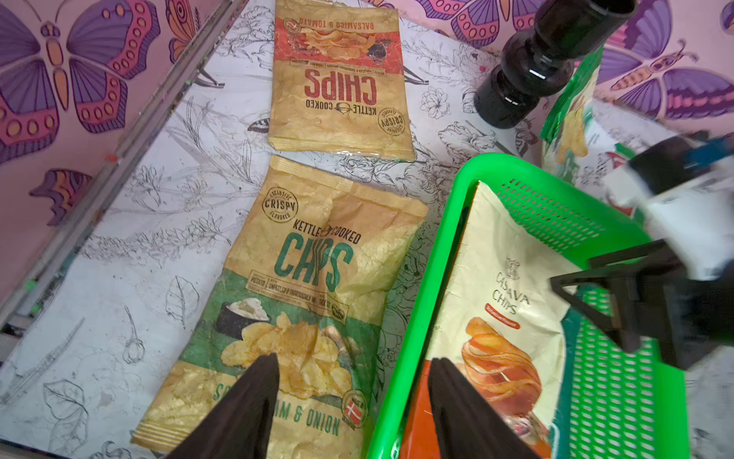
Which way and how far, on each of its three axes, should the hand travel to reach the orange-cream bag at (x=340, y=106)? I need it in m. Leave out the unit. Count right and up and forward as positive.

[-0.022, +0.063, +0.347]

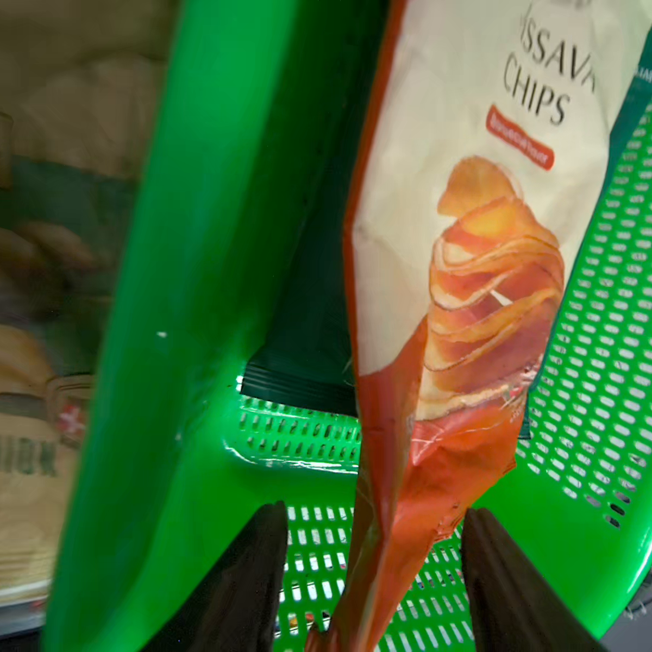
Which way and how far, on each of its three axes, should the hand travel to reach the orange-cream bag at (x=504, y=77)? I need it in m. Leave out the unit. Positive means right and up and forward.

[+0.039, +0.099, +0.069]

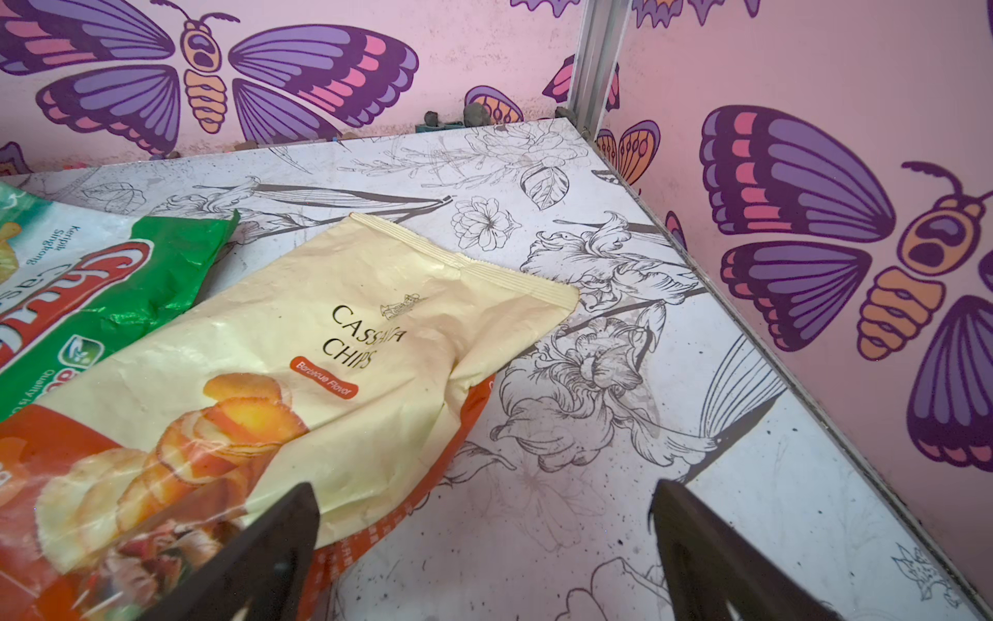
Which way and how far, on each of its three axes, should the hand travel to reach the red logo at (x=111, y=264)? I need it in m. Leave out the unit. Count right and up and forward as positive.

[-0.257, +0.005, +0.158]

